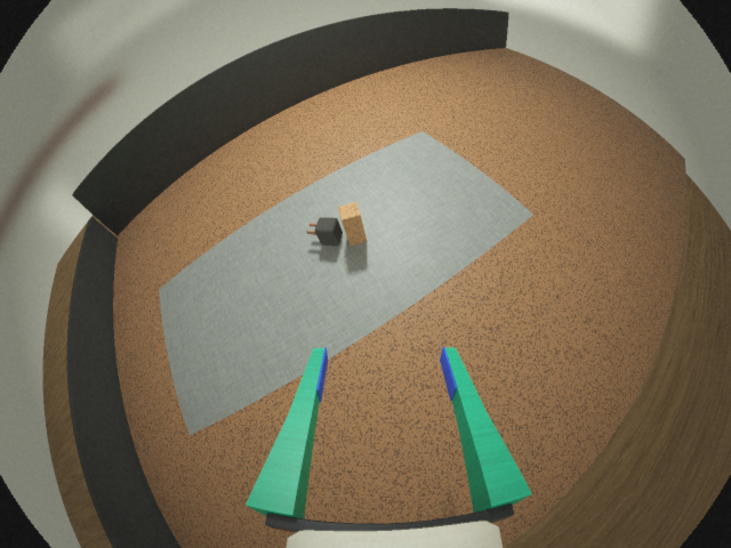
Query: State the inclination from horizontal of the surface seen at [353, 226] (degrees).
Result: 90
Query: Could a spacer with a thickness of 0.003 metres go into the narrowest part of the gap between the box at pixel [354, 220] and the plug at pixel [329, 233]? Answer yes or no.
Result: Yes
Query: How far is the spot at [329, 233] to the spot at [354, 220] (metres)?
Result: 0.040
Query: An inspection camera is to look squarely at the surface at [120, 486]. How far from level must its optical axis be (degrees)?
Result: 0
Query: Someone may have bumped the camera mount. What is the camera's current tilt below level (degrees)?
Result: 61
